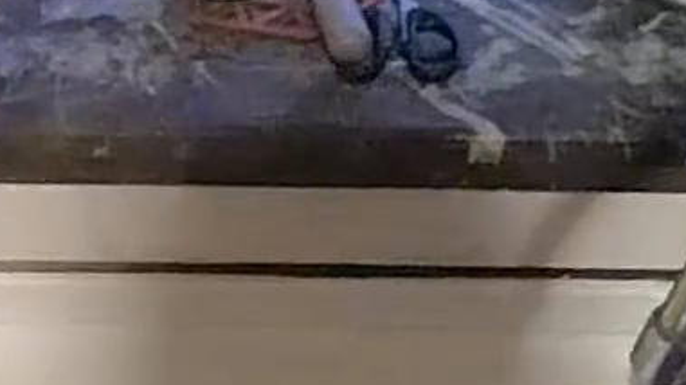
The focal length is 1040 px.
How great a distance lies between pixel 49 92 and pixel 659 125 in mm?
315

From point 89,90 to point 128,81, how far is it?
2.1 centimetres

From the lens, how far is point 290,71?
55.8cm

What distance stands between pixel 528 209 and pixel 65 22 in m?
0.290

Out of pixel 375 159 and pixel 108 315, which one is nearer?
pixel 375 159

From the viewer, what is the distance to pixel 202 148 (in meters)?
0.560

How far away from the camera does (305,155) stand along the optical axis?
21.93 inches

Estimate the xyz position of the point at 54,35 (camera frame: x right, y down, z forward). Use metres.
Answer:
(-0.163, -0.089, 0.589)

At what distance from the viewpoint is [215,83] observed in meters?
0.551

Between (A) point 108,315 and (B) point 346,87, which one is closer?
(B) point 346,87

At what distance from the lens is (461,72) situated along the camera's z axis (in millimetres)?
556

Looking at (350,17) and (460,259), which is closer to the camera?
(350,17)

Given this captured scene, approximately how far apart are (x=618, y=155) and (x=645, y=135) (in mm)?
18

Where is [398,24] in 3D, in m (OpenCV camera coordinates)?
(0.031, -0.092, 0.574)

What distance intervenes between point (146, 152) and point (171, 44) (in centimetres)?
6.4

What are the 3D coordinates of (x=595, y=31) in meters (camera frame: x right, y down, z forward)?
(0.141, -0.090, 0.587)

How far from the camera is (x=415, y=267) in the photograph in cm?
67.7

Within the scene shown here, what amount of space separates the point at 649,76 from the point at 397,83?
0.436 ft

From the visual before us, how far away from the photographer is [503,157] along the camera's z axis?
0.524 metres

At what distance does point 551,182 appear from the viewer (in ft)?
1.740

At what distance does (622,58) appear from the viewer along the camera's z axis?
22.25 inches
